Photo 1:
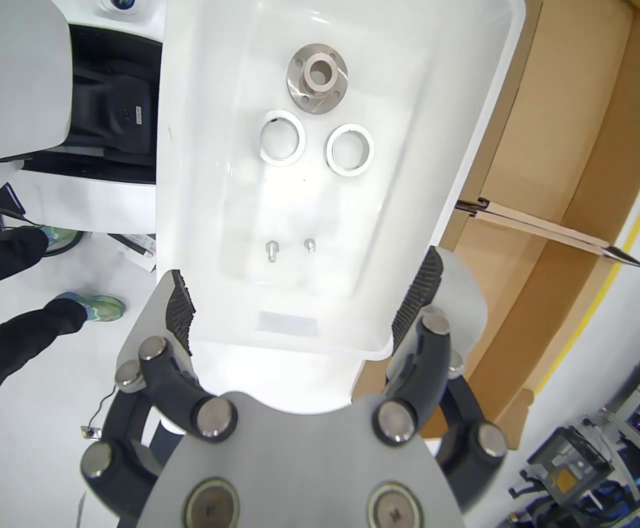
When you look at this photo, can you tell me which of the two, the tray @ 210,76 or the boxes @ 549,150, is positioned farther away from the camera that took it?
boxes
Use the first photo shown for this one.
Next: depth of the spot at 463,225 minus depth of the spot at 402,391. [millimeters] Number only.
152
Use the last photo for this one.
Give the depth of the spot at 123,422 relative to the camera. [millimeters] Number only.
68
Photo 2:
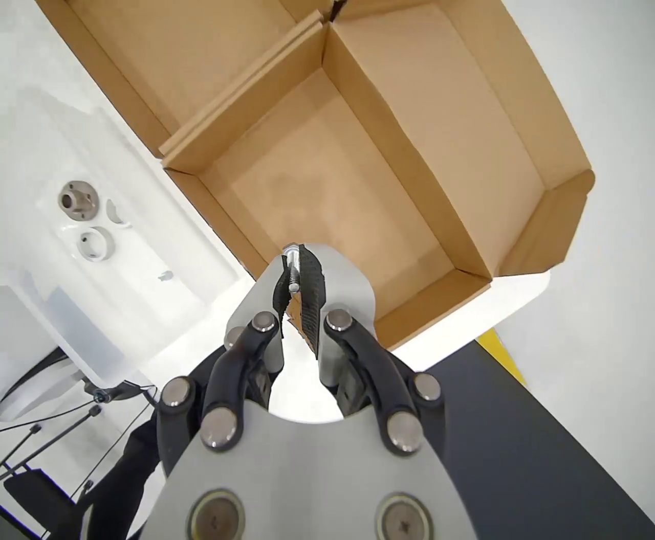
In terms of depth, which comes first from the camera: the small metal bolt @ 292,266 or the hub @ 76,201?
small metal bolt
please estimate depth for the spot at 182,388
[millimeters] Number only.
69
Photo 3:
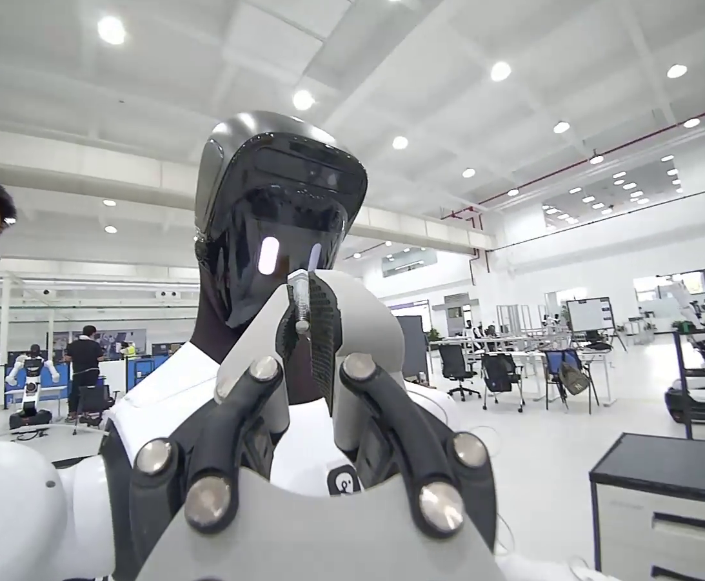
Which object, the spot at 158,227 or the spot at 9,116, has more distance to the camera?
spot at 158,227
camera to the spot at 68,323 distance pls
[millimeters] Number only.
4918
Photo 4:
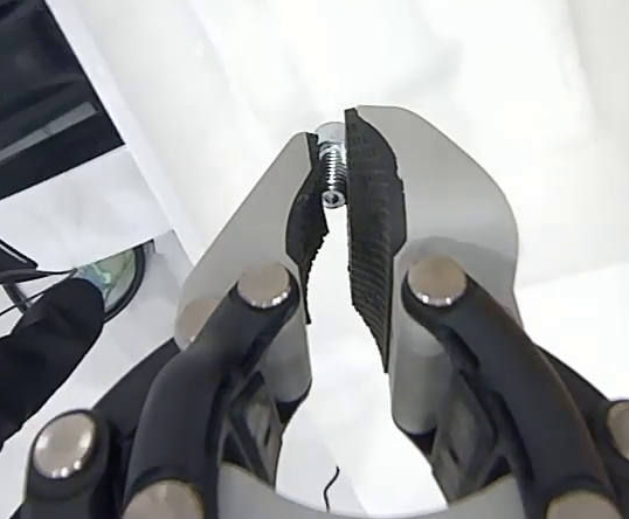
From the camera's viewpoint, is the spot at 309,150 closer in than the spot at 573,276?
Yes
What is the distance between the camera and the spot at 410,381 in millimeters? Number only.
93
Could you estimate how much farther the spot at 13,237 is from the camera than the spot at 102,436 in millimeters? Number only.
728
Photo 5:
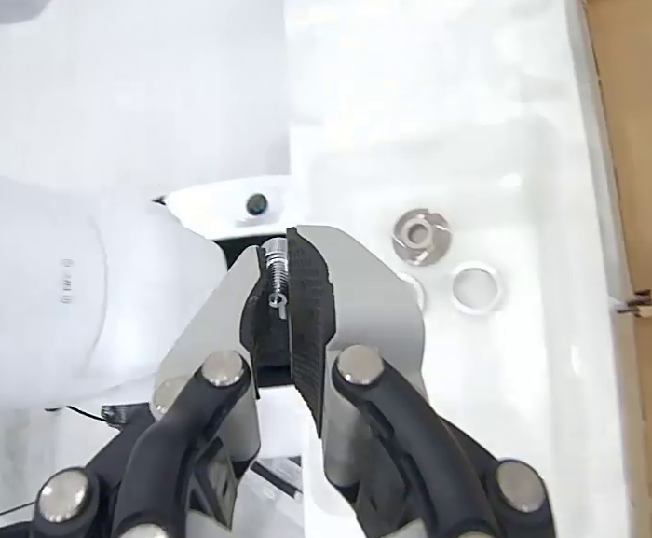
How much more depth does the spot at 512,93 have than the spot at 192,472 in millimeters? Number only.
347
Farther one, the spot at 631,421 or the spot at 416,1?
spot at 416,1
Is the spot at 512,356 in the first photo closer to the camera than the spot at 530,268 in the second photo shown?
No
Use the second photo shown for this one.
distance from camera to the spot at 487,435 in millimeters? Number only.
664
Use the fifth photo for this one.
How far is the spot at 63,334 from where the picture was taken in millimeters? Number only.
361
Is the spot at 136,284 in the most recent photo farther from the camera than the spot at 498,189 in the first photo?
Yes
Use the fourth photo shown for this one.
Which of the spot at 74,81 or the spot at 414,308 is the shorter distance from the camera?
spot at 414,308
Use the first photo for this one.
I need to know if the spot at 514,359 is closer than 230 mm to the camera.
No
